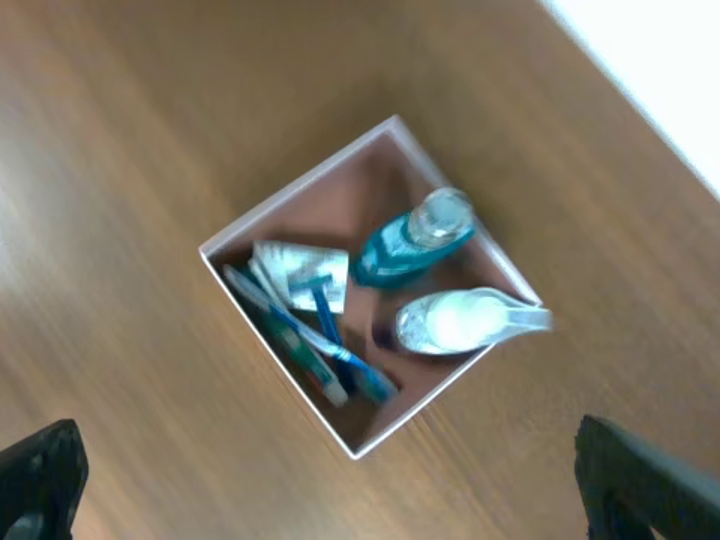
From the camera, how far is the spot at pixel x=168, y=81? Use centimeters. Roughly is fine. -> It's 47 cm away.
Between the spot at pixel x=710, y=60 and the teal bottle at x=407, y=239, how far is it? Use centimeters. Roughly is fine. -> It comes to 37 cm.
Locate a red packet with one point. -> I can't answer that: there isn't a red packet in the photo.
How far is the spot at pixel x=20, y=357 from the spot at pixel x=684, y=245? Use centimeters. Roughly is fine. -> I'd say 66 cm.
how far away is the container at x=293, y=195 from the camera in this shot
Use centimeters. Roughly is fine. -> Estimated at 38 cm.
